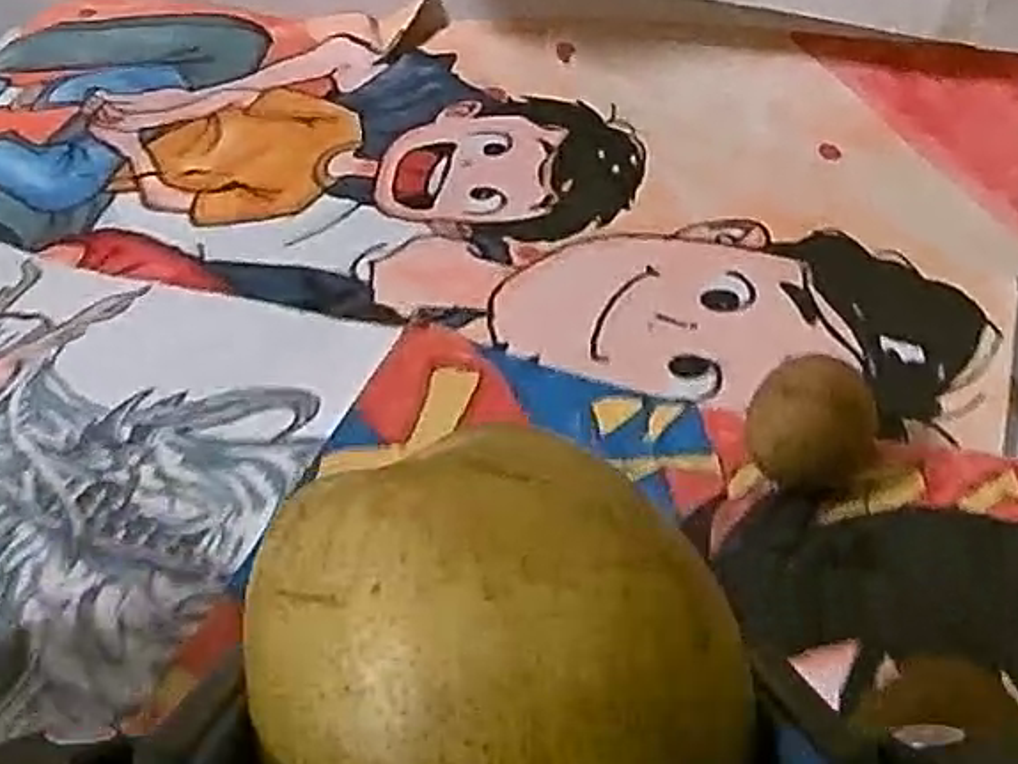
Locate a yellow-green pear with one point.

502,736

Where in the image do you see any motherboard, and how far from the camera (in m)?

I can't see the motherboard here.

